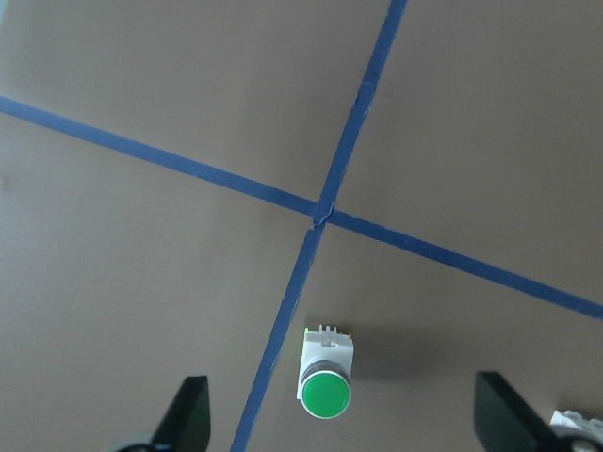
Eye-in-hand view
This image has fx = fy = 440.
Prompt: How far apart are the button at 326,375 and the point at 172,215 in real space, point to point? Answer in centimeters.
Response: They're about 14.4 centimeters apart.

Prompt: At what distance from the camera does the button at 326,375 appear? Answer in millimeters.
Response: Its depth is about 230 millimeters.

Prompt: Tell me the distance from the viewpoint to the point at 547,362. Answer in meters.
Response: Depth: 0.287 meters.

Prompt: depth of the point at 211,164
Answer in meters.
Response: About 0.285 meters.

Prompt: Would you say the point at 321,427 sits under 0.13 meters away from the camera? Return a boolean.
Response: False

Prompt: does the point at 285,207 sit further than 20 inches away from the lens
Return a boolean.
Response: False

